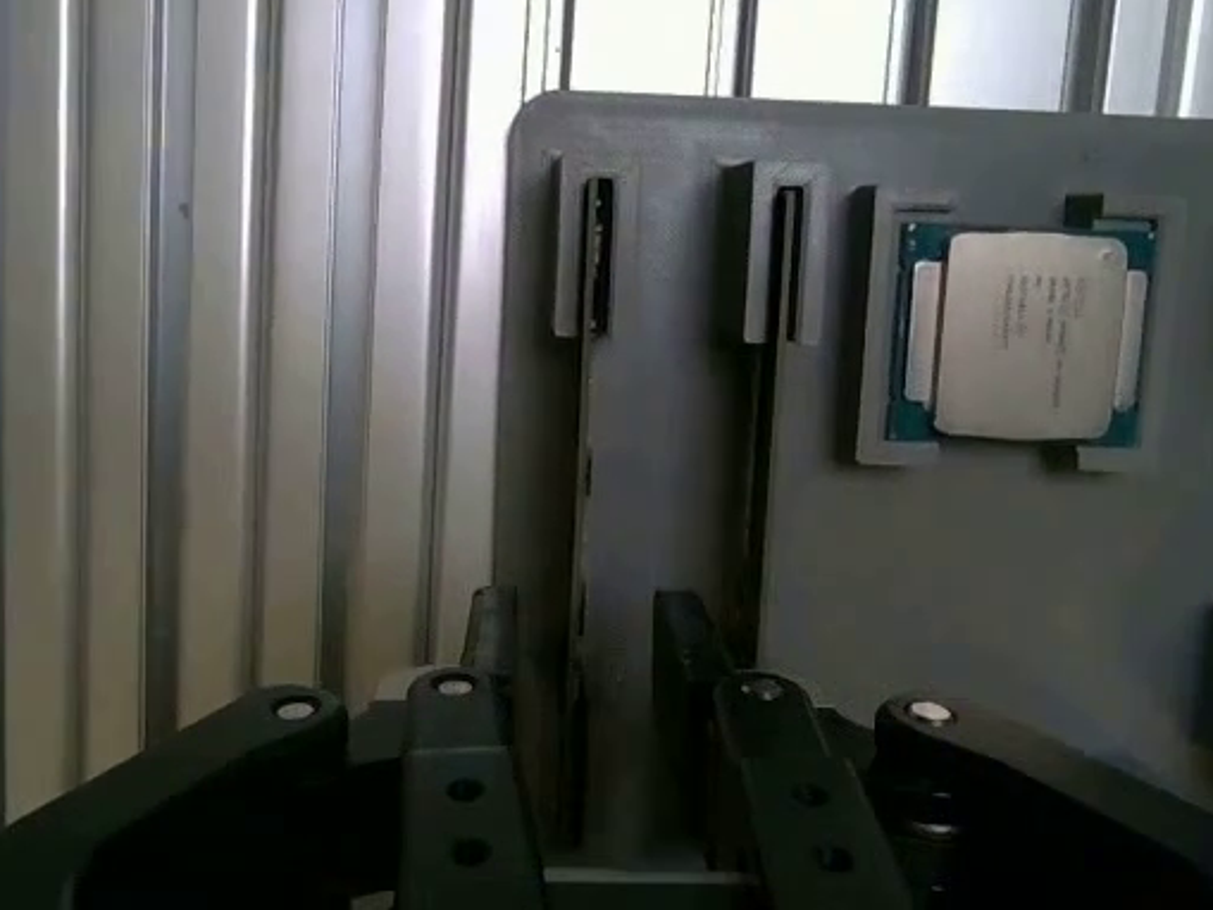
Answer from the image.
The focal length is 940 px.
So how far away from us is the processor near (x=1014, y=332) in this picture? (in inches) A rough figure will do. Approximately 7 inches.
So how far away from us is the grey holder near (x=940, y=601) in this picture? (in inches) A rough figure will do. Approximately 8 inches.
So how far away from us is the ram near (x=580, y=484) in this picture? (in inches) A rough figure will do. Approximately 7 inches.
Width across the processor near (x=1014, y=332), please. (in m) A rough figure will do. Approximately 0.05 metres.
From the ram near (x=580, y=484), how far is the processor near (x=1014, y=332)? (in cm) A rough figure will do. Approximately 9 centimetres.
